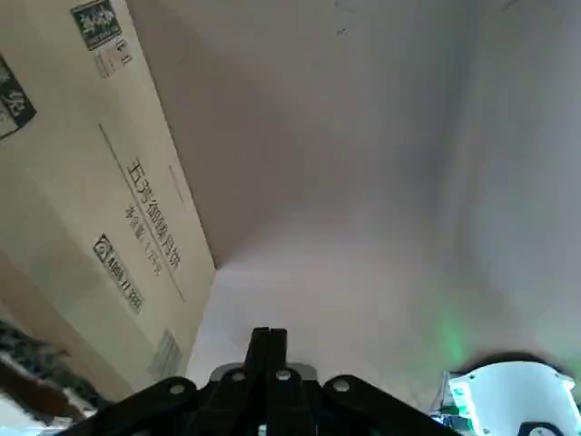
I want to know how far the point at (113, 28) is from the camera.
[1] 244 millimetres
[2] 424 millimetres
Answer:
[1] 244 millimetres
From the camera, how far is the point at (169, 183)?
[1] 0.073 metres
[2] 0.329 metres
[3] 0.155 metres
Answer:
[2] 0.329 metres
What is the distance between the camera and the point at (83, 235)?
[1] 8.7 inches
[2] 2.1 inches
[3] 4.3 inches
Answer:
[1] 8.7 inches
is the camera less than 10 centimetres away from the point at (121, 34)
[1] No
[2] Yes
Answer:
[1] No
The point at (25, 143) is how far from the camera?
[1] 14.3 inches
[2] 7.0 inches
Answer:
[2] 7.0 inches
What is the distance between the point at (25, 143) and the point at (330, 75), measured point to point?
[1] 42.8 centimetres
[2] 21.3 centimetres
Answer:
[2] 21.3 centimetres
